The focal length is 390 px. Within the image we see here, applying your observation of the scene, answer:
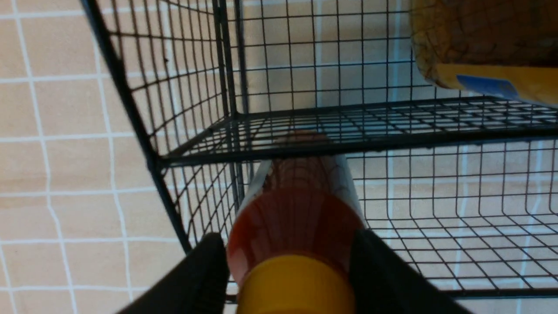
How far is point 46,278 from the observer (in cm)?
30.0

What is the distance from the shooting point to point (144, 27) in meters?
0.252

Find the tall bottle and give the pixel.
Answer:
[479, 43]

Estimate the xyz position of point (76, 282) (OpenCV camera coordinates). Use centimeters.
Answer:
(-15.5, 9.1, 30.0)

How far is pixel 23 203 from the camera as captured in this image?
0.935 ft

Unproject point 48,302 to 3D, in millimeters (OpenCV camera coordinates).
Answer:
(-180, 109, 305)

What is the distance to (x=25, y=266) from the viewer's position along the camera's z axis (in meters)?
0.298

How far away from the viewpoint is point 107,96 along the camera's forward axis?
0.264 metres

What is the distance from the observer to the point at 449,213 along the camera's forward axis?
0.276 m

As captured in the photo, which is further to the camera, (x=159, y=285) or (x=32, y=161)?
(x=32, y=161)

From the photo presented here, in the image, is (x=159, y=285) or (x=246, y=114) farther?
(x=246, y=114)

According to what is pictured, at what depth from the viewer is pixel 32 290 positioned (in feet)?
0.994

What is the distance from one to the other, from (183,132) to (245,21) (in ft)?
0.276

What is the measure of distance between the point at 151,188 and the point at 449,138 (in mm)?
221

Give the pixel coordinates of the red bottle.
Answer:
(296,217)

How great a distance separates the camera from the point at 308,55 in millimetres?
251

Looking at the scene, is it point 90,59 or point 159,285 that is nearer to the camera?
point 159,285

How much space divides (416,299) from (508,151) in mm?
226

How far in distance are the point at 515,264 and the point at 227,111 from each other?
0.760 ft
